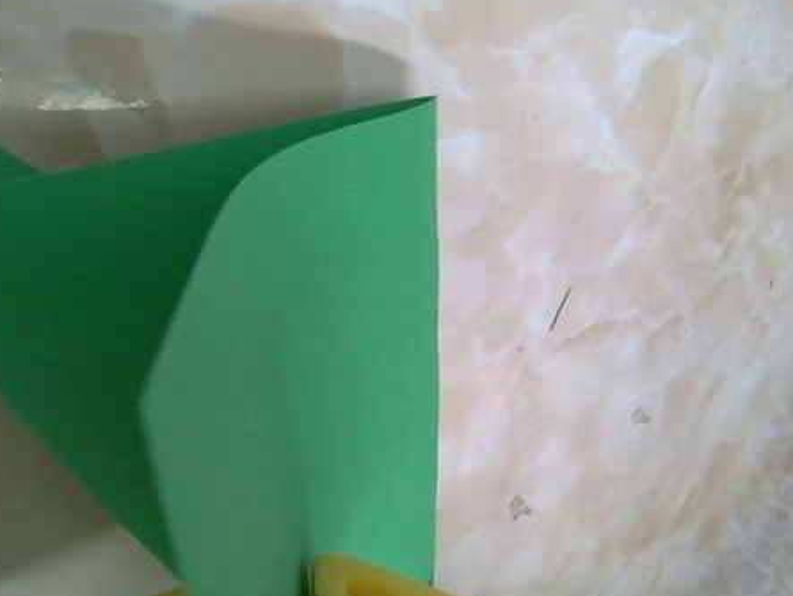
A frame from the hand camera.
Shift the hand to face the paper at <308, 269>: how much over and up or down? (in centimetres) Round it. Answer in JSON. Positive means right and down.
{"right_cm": 0, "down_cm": -4}

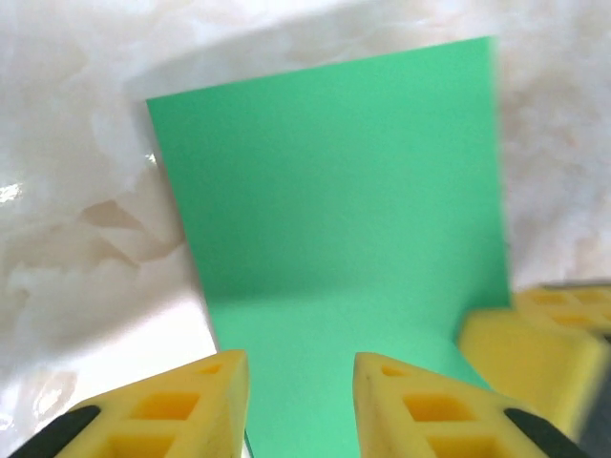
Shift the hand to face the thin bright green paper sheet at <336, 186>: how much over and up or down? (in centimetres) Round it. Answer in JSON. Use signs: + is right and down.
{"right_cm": 1, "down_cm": -4}

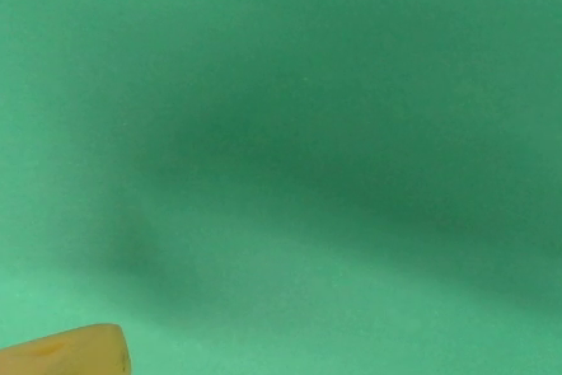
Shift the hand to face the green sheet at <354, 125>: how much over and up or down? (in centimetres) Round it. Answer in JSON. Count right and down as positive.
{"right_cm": 0, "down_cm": -3}

